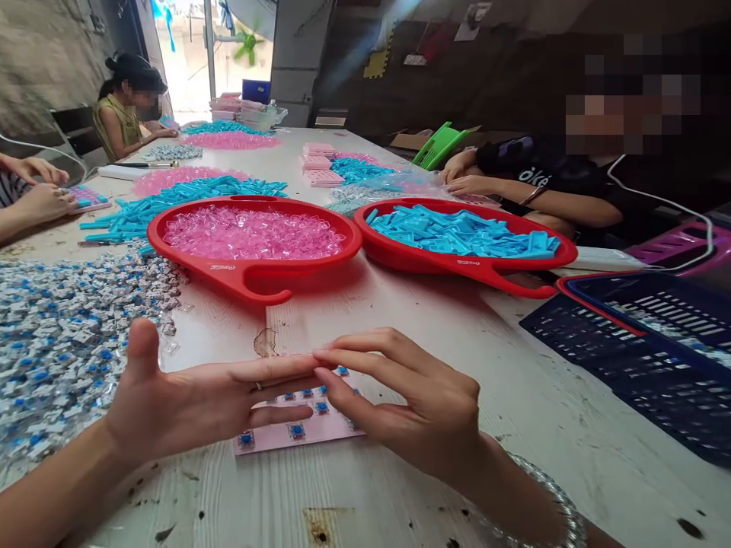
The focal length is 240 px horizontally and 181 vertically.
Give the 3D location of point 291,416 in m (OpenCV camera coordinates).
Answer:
(-0.052, 0.144, 0.176)

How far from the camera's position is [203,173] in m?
0.56

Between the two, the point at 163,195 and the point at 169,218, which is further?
the point at 163,195

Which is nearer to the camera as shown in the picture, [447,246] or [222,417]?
[222,417]

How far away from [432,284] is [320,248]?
0.22 m

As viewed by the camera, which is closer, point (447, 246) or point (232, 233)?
point (232, 233)

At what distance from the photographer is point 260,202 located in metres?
0.42

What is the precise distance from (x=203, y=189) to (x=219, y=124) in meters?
1.32

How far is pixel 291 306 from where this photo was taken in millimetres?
351

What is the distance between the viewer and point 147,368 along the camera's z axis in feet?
0.36

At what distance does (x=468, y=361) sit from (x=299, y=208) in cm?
39.5

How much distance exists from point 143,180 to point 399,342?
32.51 inches

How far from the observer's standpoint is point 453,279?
0.54 m

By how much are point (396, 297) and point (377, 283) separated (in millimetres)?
44

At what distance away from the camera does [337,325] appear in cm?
35.3

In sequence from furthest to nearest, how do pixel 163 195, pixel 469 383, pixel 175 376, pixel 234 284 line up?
pixel 163 195, pixel 234 284, pixel 469 383, pixel 175 376

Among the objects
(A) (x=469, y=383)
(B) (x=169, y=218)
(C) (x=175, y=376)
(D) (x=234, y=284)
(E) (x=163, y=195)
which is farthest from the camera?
(E) (x=163, y=195)

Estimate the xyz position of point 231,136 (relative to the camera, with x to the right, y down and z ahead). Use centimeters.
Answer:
(-62.0, -93.0, 103.4)

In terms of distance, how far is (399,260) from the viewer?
440mm

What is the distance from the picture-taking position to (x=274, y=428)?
20.6cm

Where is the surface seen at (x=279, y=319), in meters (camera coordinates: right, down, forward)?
(-0.114, 0.088, 0.324)

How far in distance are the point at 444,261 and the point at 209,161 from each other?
0.99 meters

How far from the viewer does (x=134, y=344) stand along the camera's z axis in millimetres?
103
